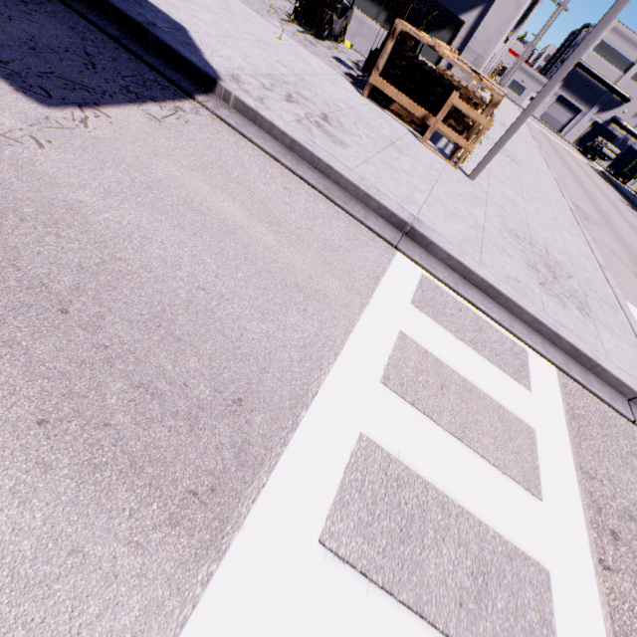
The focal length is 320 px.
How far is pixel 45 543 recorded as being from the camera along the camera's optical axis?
146cm

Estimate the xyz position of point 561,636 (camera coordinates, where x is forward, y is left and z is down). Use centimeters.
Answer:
(227, -174, 227)

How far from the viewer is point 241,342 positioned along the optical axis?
2553 mm

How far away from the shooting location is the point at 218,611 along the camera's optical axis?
5.17 feet

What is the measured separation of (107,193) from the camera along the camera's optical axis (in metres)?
2.87

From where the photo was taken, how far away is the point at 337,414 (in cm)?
255

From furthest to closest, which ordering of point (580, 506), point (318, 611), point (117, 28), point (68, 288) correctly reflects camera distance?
point (117, 28) > point (580, 506) > point (68, 288) > point (318, 611)

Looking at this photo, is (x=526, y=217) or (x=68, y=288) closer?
(x=68, y=288)

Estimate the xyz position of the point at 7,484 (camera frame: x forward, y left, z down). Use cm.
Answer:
(152, 148, 79)

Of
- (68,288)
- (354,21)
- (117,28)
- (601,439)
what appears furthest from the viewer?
(354,21)

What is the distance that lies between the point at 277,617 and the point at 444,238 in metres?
4.82

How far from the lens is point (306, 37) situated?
408 inches

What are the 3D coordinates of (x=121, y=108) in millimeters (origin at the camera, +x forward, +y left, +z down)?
(3734, 2305, -2457)

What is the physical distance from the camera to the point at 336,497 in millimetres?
2160

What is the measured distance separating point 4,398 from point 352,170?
188 inches

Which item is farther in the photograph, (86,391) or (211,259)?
(211,259)

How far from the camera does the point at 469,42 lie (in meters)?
11.5

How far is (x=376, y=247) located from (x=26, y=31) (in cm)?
500

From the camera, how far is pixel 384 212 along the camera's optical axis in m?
4.81

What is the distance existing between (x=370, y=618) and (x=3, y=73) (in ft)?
18.4

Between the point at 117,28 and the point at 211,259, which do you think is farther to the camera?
the point at 117,28

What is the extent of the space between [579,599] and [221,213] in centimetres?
464

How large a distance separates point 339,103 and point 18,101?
18.9 feet
